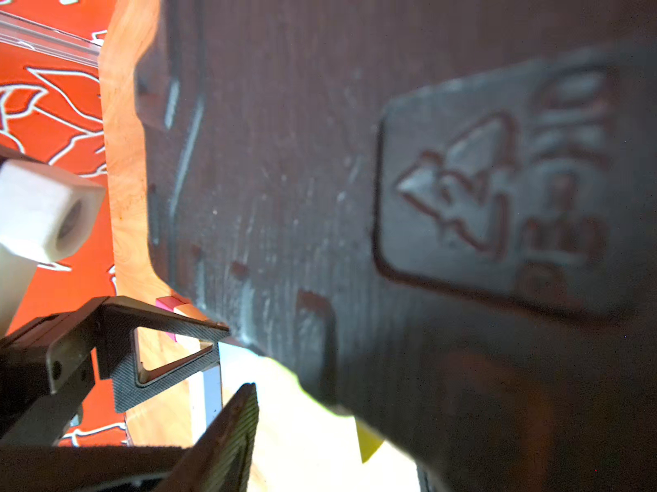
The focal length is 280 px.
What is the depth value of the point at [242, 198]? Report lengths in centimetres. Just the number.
6.1

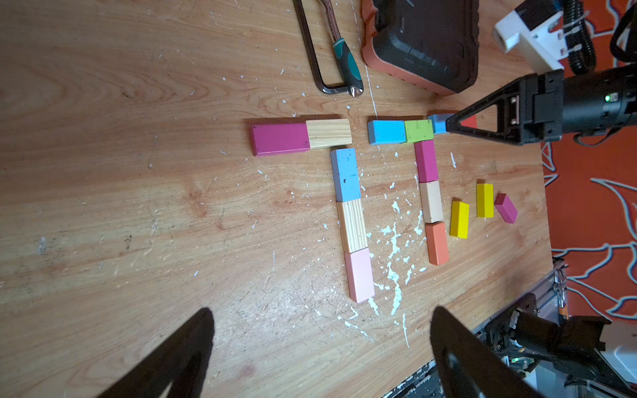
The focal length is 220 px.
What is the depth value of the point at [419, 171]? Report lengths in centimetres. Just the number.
35.1

